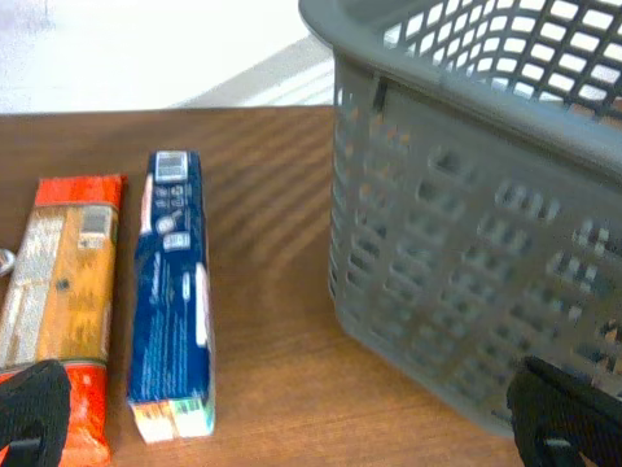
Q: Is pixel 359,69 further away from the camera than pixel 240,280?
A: no
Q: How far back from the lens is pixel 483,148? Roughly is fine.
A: 17 cm
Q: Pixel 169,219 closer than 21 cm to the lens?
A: no
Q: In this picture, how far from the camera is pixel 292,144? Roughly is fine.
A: 59 cm
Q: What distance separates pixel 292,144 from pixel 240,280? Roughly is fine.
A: 25 cm
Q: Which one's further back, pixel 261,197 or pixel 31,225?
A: pixel 261,197
